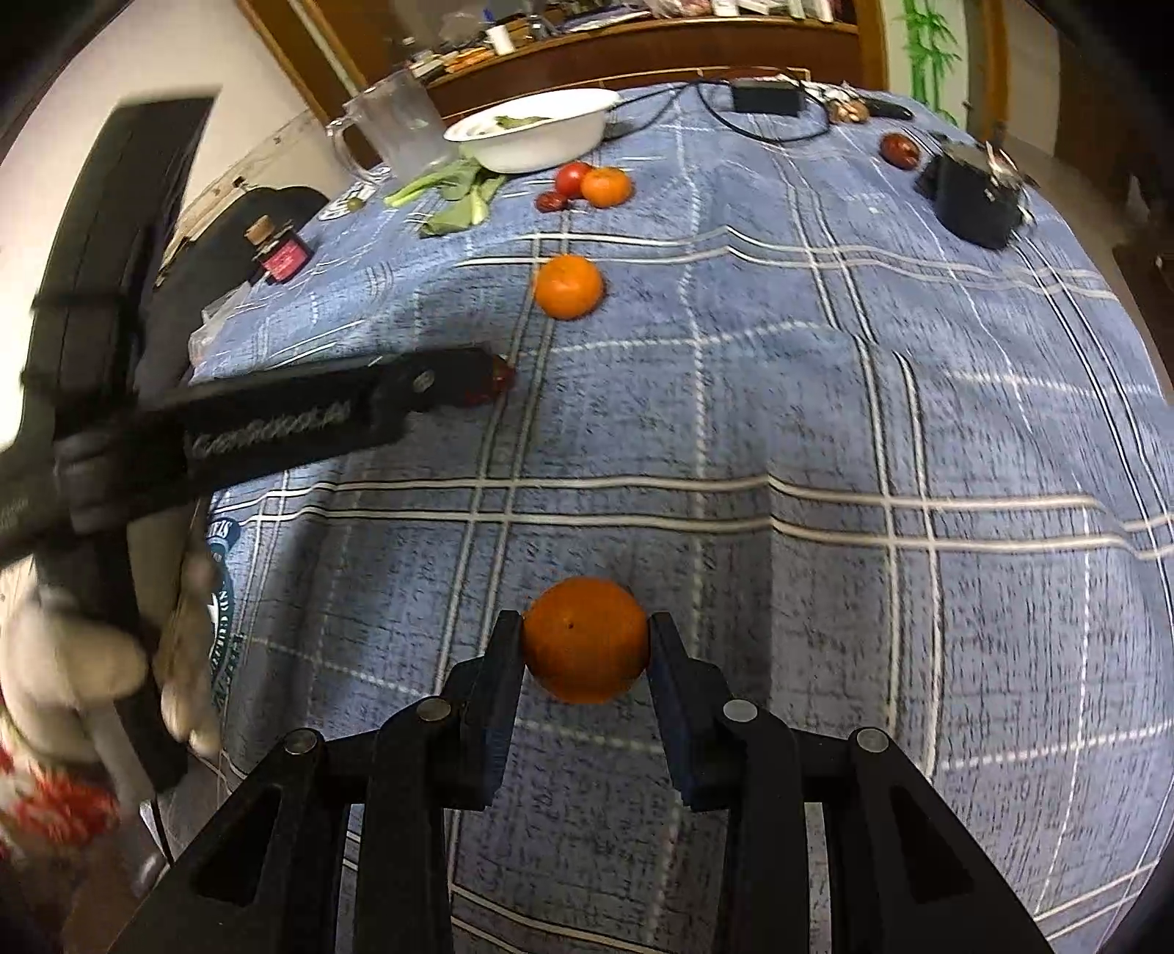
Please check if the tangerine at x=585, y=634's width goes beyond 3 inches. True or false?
false
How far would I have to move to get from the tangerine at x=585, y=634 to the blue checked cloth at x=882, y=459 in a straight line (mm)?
Straight line: 118 millimetres.
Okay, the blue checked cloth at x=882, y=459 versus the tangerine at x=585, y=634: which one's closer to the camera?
The nearer one is the tangerine.
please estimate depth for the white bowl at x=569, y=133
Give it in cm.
Somewhere near 26.3 centimetres.
